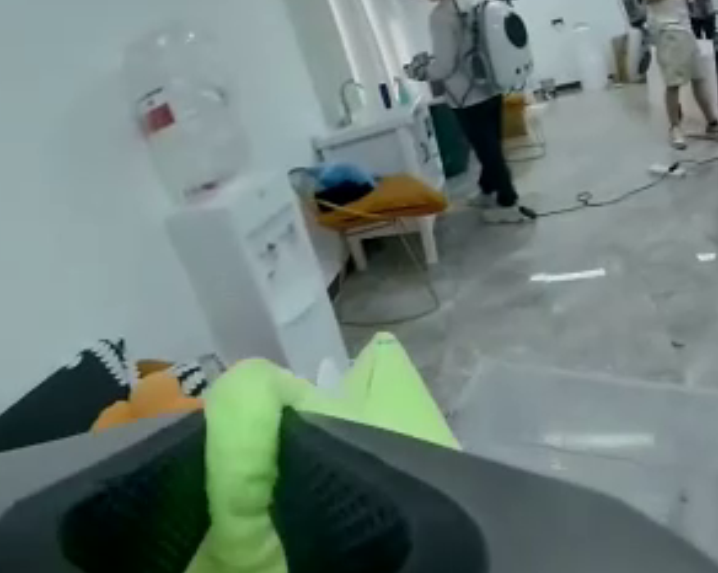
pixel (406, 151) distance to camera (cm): 186.2
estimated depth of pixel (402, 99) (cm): 254.5
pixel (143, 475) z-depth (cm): 6.9
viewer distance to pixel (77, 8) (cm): 65.2
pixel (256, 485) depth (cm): 10.5
